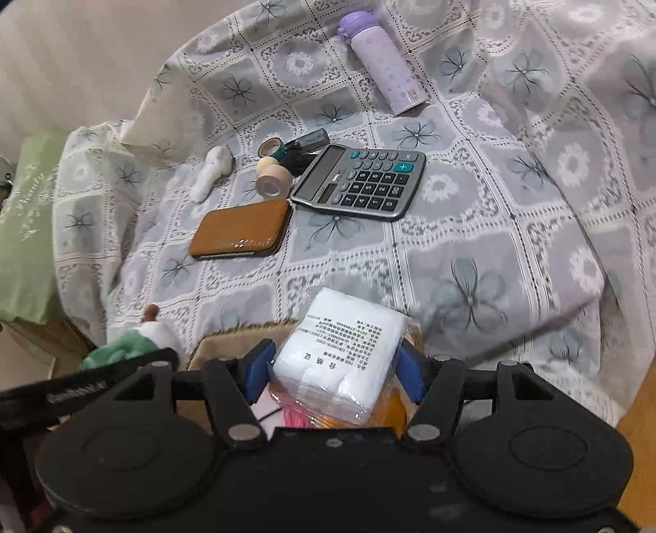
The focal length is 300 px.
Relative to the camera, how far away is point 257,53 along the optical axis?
16.53 inches

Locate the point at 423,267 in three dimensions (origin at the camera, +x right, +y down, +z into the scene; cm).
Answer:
(7.8, -0.2, 26.7)

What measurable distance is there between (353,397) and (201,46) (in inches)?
22.93

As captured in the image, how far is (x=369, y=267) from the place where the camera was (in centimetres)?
28.3

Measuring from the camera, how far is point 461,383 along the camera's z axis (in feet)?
0.25

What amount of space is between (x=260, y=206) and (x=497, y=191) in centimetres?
28.4

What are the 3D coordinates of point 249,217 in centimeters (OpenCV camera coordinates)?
(-11.2, -6.8, 38.2)

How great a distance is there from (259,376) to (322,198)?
0.28m

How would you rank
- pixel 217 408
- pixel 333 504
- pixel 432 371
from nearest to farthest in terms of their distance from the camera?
pixel 333 504 < pixel 217 408 < pixel 432 371

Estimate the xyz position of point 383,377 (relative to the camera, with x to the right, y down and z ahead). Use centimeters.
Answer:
(1.9, 4.2, 11.6)

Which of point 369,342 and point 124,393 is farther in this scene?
point 369,342

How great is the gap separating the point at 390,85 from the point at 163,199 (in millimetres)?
483

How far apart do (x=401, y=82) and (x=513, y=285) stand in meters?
0.34

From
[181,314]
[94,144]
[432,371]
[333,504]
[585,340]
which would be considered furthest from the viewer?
[94,144]

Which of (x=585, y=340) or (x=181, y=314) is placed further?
(x=181, y=314)

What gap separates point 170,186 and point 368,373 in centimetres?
63.1

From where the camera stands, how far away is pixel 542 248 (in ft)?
0.76

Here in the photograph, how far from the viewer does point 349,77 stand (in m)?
0.44

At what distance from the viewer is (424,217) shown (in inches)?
11.70

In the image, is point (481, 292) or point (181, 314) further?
point (181, 314)

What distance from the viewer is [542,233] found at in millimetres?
235

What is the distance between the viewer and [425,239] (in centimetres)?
27.9

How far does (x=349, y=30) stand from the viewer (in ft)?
1.20
